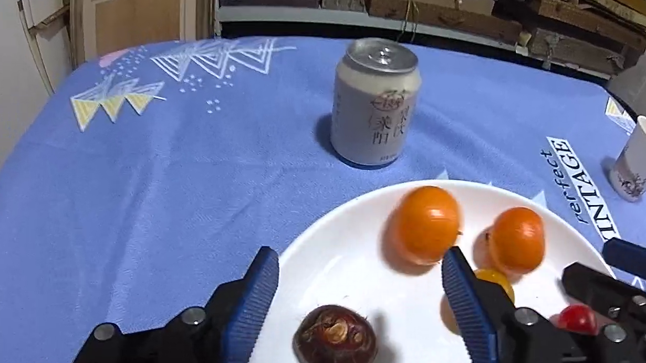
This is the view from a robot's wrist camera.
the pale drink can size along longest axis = 10.5 centimeters
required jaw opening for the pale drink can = 6.2 centimeters
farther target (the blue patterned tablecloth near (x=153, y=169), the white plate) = the blue patterned tablecloth
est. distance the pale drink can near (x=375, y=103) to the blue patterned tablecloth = 19.1 centimeters
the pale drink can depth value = 22.5 centimeters
